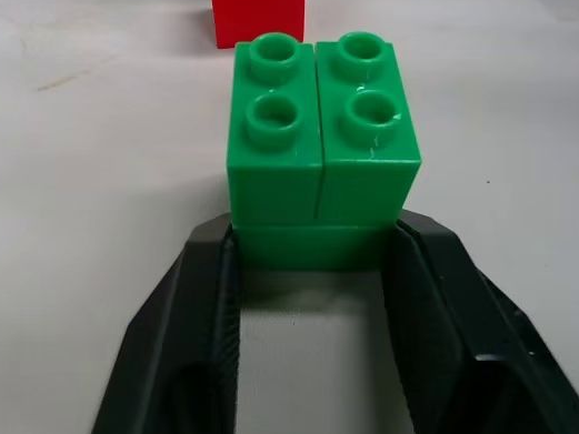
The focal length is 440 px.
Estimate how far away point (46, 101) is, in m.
0.138
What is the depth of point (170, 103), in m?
0.137
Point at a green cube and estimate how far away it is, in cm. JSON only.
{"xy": [275, 153], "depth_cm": 7.6}
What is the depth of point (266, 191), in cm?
7.9
